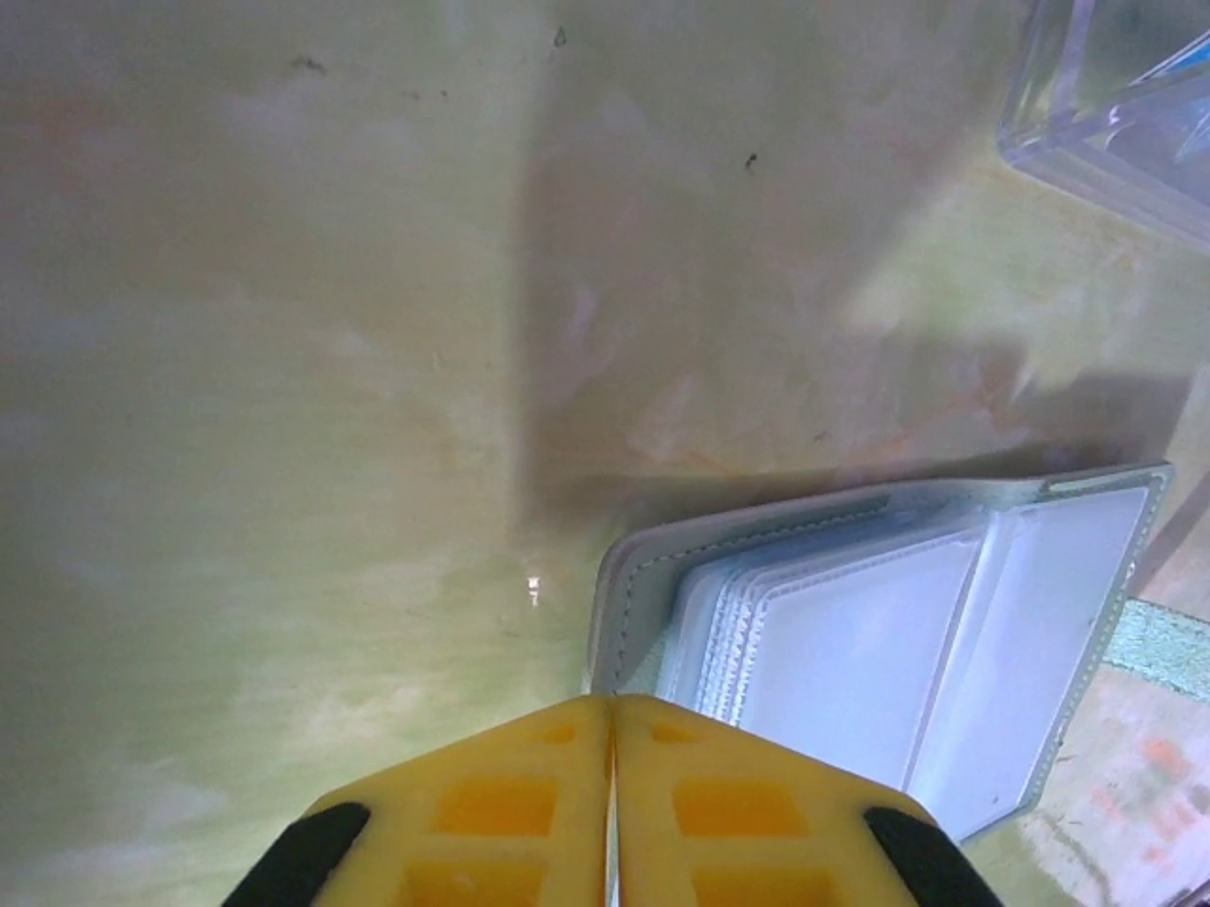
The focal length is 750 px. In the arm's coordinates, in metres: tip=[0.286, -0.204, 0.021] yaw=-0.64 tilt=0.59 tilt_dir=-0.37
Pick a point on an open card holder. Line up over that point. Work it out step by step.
Open card holder: at (908, 641)
Where the gripper would land: (605, 676)
Offset right in the picture ≈ 0.056 m
Offset up in the picture ≈ -0.012 m (measured parallel to the ground, though from here the point appears above the landing spot)
Picture right, in the arm's axes = (cos(yaw), sin(yaw)) = (cos(-0.64), sin(-0.64)) = (0.802, -0.597)
Picture up, in the arm's axes = (-sin(yaw), cos(yaw)) = (0.597, 0.802)
Move = offset right · picture right + offset up · picture up = 0.056 · (0.802, -0.597) + (-0.012) · (0.597, 0.802) = (0.038, -0.043) m
New position = tip + move = (0.286, -0.204) + (0.038, -0.043) = (0.324, -0.247) m
Distance to move = √(0.038² + (-0.043)²) = 0.057 m
Lined up to begin with (within 0.02 m)? 0.057 ≥ 0.02, so no
